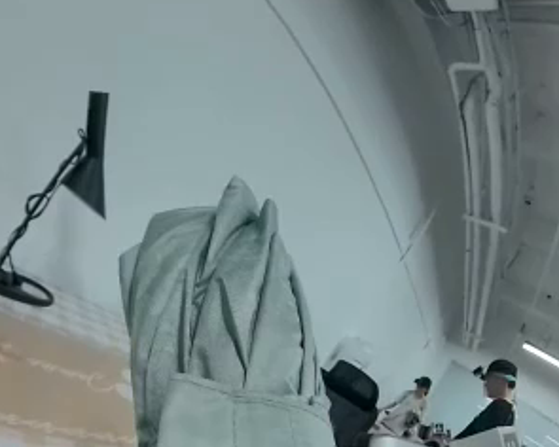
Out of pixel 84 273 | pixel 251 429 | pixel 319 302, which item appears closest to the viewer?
pixel 251 429

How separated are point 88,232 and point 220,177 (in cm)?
49.6

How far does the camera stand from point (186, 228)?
121mm

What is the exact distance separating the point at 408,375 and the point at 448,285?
4.065ft

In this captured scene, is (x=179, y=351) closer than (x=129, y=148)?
Yes

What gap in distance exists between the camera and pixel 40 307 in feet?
1.638

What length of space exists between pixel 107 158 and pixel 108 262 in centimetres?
33.2

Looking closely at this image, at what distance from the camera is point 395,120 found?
5.410 feet

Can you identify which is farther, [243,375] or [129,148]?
[129,148]

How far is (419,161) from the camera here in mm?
1913

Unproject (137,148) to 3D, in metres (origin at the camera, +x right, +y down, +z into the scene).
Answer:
(-0.431, -0.252, 0.849)

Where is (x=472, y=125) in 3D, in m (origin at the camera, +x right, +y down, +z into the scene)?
(1.055, -0.582, 1.499)

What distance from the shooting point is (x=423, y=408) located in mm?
2415

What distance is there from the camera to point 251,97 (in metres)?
1.073

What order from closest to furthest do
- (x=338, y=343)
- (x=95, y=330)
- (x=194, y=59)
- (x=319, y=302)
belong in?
(x=95, y=330) < (x=194, y=59) < (x=319, y=302) < (x=338, y=343)

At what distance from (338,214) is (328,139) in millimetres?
385

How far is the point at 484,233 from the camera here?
201.5 cm

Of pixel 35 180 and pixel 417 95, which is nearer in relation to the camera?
pixel 35 180

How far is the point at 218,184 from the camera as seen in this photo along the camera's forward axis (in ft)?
3.464

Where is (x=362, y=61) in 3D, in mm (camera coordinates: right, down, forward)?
(412, -806, 1399)

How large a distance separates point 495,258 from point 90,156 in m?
2.690

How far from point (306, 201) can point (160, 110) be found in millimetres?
732

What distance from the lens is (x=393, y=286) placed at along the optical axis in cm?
211.9
